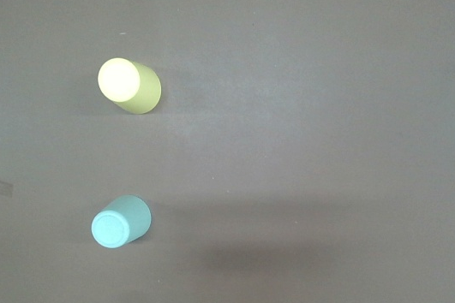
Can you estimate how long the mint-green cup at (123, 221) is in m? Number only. 0.099
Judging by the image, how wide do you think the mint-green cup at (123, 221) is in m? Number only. 0.063
